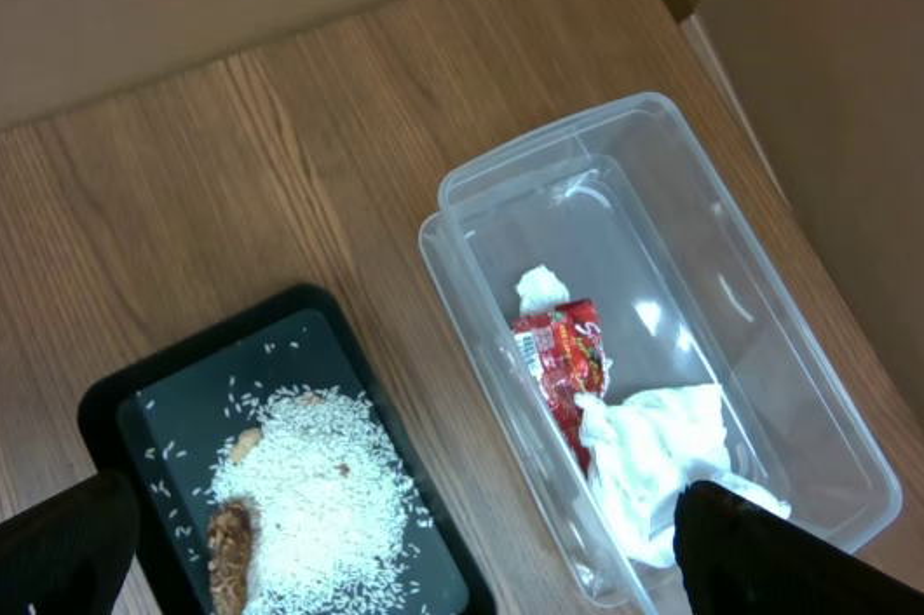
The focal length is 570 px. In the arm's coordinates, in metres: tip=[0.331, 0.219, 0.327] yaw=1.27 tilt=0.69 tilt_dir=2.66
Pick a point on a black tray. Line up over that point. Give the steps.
Black tray: pixel (157, 405)
Spot straight below the gripper: (343, 448)
Offset right in the picture ≈ -0.133 m
Offset up in the picture ≈ 0.029 m
Picture right, in the arm's axes = (cos(yaw), sin(yaw)) = (cos(1.27), sin(1.27)) = (0.296, 0.955)
Picture up, in the arm's axes = (-sin(yaw), cos(yaw)) = (-0.955, 0.296)
Move = offset right × picture right + offset up × picture up = -0.133 × (0.296, 0.955) + 0.029 × (-0.955, 0.296) = (-0.067, -0.118) m
New position = tip + move = (0.331, 0.219) + (-0.067, -0.118) = (0.264, 0.101) m
Length of the move = √((-0.067)² + (-0.118)²) = 0.136 m
Lined up already (within 0.02 m)? 0.136 ≥ 0.02, so no
